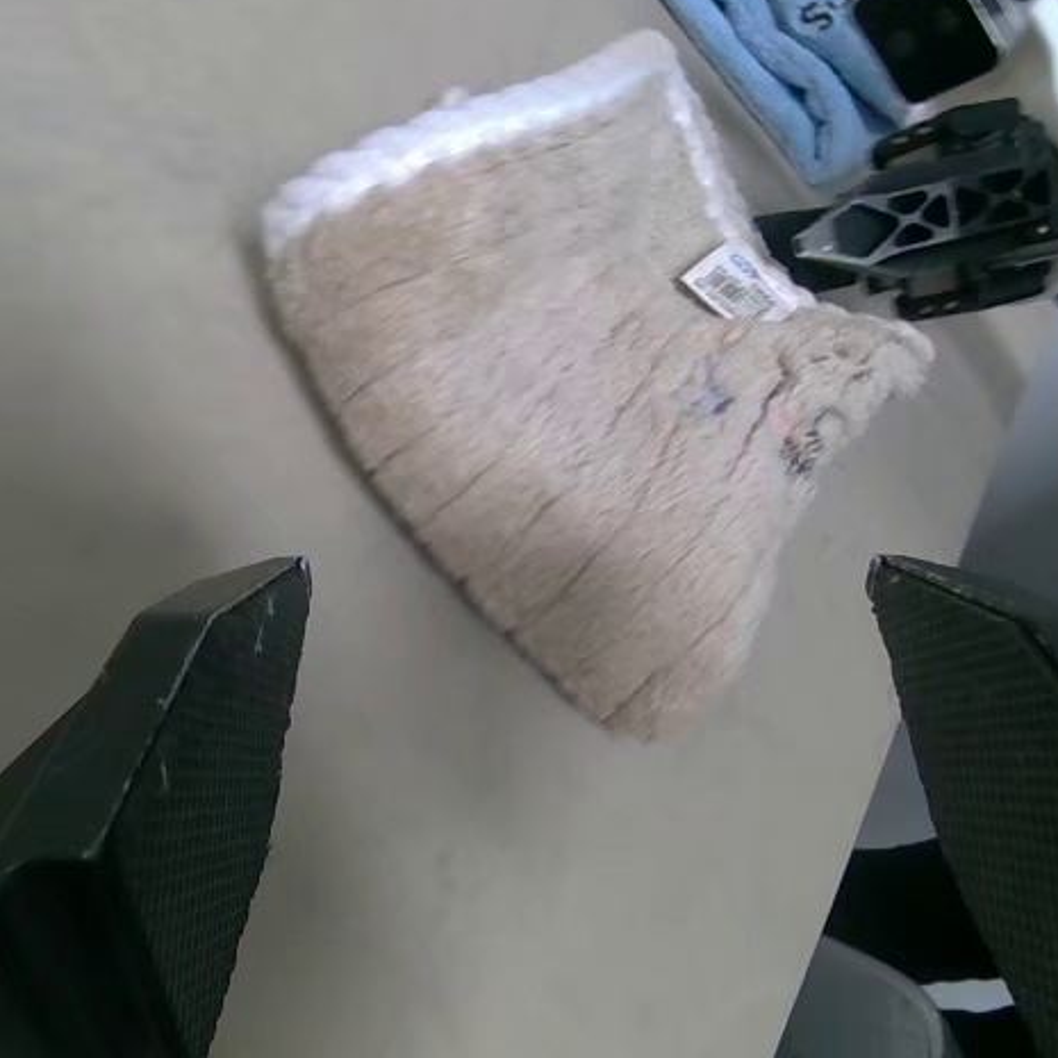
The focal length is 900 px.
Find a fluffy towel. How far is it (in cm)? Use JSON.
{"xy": [604, 449], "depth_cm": 17.0}
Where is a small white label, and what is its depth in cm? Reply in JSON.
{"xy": [724, 278], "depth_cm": 21.0}
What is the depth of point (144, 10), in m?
0.19
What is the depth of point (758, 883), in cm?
17.1
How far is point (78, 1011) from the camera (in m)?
0.06
